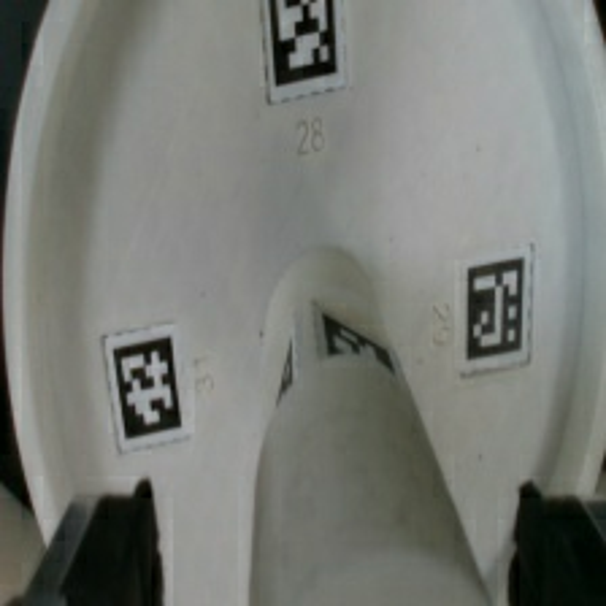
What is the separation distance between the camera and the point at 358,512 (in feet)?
0.21

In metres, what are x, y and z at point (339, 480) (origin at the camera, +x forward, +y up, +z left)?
(0.070, -0.017, -0.005)

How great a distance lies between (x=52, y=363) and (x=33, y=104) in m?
0.05

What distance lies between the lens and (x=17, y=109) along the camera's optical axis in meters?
0.14

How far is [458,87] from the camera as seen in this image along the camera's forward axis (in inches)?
5.51

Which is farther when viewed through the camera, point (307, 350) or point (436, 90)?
point (436, 90)

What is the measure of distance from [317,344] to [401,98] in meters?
0.07

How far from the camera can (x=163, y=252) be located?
14.3 cm

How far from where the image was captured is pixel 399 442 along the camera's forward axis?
7.8 centimetres

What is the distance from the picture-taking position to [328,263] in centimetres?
14.2

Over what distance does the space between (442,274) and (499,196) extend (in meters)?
0.02

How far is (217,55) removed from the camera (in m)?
0.13

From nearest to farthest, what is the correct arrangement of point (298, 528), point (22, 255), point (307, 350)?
point (298, 528), point (307, 350), point (22, 255)

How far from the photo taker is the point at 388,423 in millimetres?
81

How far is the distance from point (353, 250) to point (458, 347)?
1.76 inches

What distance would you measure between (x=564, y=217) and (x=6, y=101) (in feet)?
0.61

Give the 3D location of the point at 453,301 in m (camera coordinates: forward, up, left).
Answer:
(0.153, -0.001, -0.052)

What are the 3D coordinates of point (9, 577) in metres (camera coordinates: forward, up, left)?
(0.143, -0.053, 0.100)

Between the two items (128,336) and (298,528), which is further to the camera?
(128,336)

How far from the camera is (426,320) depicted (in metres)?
0.15

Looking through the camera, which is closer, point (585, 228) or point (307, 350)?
point (307, 350)

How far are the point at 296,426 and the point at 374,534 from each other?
2.7 centimetres

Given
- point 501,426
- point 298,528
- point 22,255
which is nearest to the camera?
point 298,528
